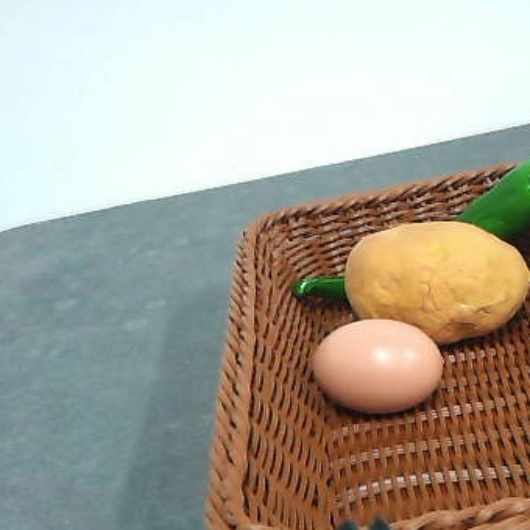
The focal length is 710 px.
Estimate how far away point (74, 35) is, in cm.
61.9
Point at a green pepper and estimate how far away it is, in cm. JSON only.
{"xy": [518, 197], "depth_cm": 38.7}
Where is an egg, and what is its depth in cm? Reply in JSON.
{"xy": [379, 365], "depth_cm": 31.0}
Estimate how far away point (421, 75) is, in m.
0.69
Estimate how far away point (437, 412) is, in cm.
32.9
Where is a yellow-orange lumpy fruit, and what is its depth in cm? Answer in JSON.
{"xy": [438, 276], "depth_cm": 33.9}
